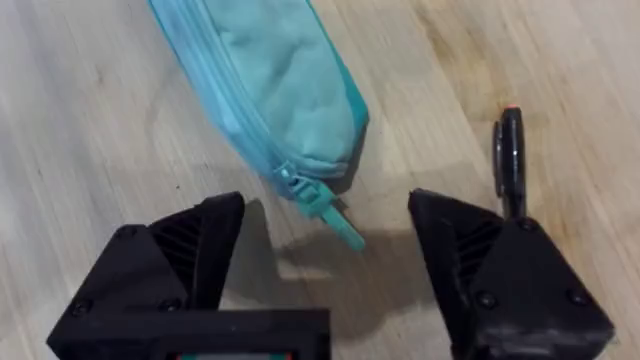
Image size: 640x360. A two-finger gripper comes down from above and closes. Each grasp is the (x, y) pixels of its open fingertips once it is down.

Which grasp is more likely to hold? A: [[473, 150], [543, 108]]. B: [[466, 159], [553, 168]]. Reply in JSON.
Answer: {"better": "B", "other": "slips"}

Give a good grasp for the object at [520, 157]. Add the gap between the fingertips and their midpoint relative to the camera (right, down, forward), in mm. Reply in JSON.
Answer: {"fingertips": [[479, 161], [539, 161]], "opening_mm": 36, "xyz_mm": [113, -8, 225]}

